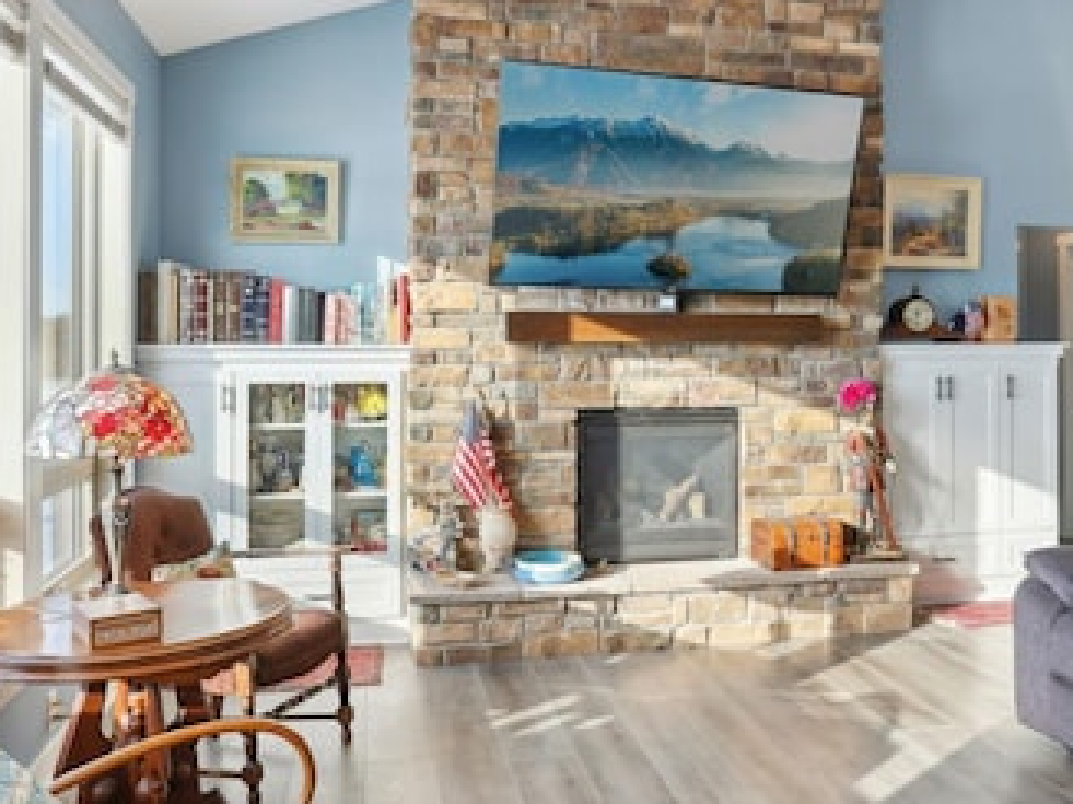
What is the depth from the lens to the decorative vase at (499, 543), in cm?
494.9
